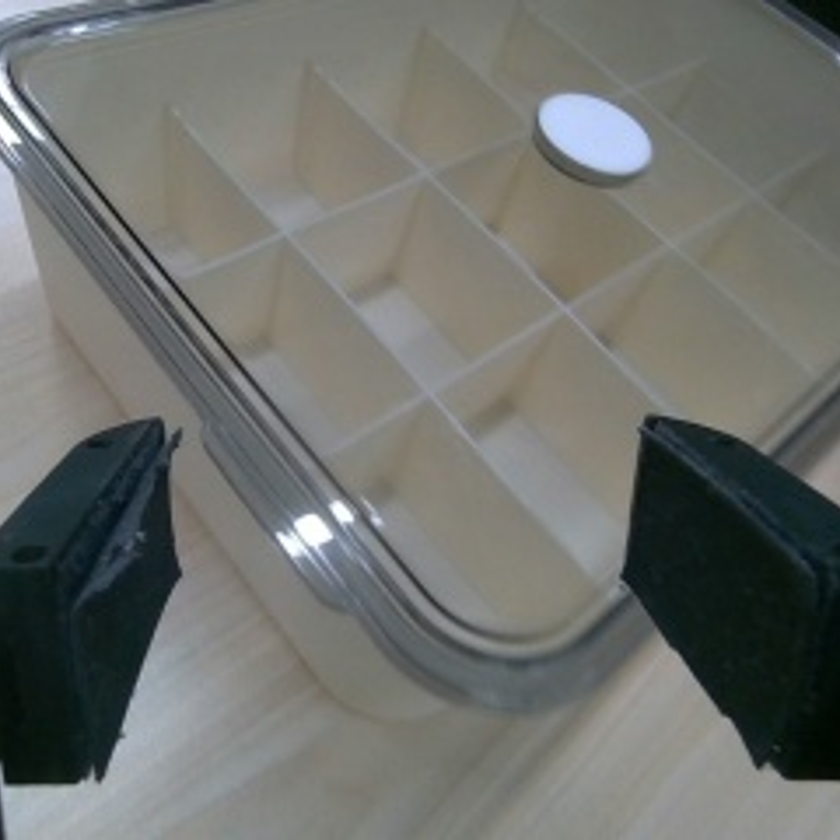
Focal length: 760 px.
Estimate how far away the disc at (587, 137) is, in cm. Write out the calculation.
Actual size ≈ 3.4 cm
Edges: (540, 109), (643, 170)
Size in pixels = √((643 - 540)² + (170 - 109)²) = 120 px
Depth = focal length · actual size / size in pixels = 760 · 3.4 / 120 = 21.5 cm
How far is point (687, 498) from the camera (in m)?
0.086
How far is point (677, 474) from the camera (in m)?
0.088
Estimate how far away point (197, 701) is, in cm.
19.5
